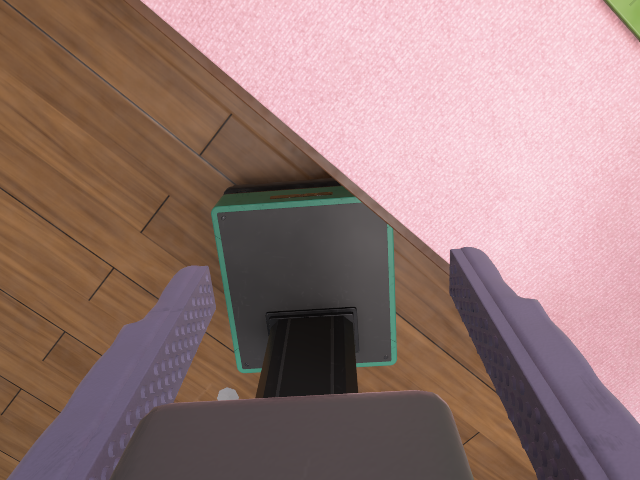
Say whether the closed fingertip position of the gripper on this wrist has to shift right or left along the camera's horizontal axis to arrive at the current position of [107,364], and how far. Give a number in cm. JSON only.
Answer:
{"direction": "left", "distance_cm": 5.3}

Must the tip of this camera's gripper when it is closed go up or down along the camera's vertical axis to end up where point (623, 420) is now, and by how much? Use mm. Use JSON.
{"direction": "down", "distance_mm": 18}

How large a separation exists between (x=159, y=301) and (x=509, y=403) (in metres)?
0.099

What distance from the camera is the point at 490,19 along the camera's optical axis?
42.9 centimetres

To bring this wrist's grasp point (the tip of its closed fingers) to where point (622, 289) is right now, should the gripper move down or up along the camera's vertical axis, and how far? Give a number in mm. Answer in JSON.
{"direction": "down", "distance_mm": 39}

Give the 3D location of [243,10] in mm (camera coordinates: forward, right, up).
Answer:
(432, -68, 203)

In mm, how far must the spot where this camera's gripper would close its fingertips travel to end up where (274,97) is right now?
328

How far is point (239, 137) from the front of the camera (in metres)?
1.245

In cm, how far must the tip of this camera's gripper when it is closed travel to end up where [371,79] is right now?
32.8

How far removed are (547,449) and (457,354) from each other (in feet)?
4.776

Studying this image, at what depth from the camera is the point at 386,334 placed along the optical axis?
116.5cm

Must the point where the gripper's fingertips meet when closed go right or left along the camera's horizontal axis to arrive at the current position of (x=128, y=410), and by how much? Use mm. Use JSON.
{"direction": "left", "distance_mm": 43}

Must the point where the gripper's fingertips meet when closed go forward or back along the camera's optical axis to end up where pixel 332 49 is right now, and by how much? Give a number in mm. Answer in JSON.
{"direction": "forward", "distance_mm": 274}

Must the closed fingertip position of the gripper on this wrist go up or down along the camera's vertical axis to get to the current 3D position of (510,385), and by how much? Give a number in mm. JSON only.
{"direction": "down", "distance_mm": 18}

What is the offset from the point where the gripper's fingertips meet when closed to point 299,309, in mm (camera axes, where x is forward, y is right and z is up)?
(978, -51, -149)

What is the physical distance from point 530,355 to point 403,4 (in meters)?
0.397

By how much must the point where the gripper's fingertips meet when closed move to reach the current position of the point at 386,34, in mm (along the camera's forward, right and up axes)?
(268, 56, 197)

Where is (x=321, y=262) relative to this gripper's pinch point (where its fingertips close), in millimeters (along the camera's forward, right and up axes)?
(933, 0, -37)

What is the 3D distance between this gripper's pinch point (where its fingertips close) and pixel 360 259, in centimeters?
93.3

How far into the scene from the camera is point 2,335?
148.2 centimetres
